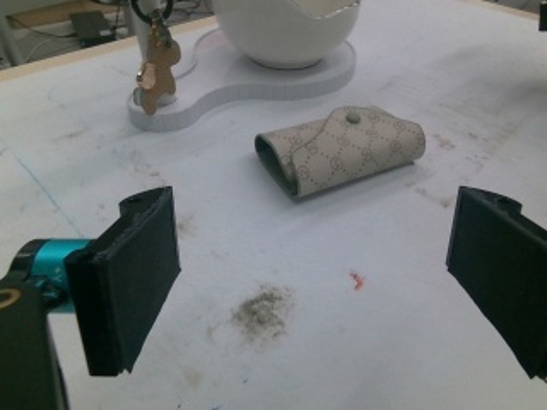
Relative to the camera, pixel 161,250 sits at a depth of 3.7 inches.
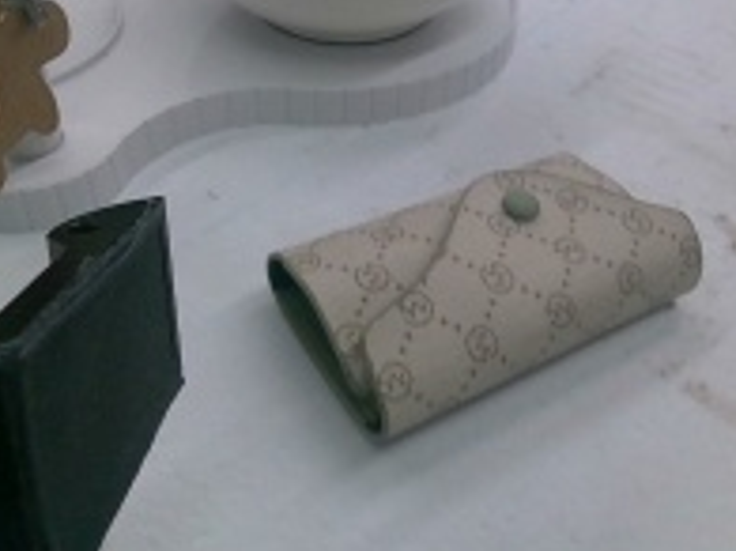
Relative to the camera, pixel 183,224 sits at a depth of 10.2 inches.
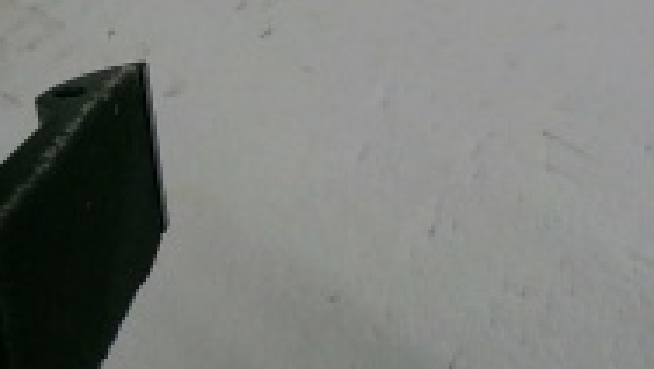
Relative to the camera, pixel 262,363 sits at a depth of 6.1 inches.
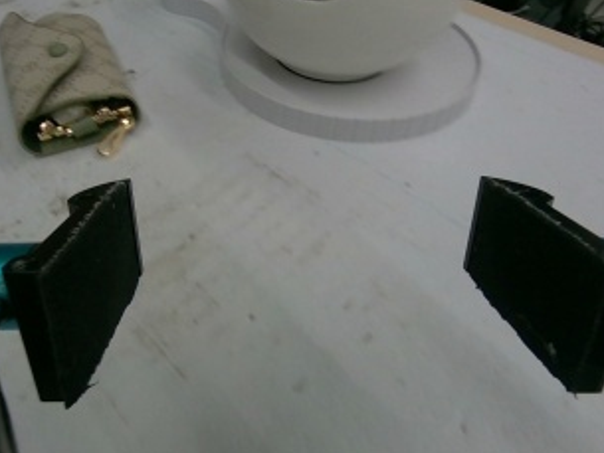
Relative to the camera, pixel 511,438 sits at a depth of 5.7 inches.
